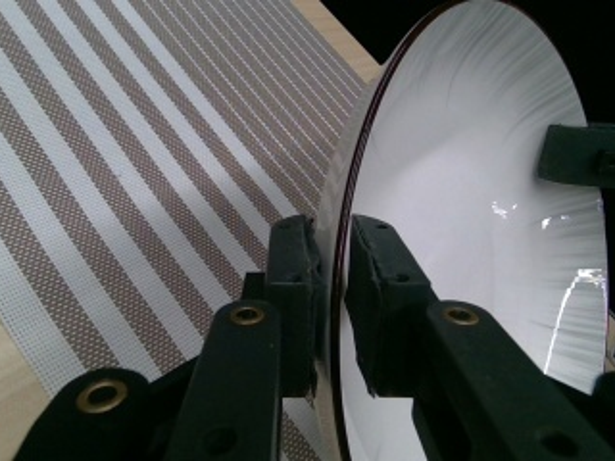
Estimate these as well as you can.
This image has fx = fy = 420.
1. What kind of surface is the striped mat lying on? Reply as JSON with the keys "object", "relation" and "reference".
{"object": "striped mat", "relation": "on", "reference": "light wood-coloured surface"}
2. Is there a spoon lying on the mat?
No, there is no spoon on the mat.
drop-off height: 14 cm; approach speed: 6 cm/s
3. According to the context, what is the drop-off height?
14 cm
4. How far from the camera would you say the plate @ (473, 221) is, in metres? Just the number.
0.181
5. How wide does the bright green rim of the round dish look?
The rim of the dish is not bright green; it is a dark brownish colour.
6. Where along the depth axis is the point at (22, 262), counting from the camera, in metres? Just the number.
0.167
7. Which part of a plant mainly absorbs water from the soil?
The roots mainly absorb water from the soil.
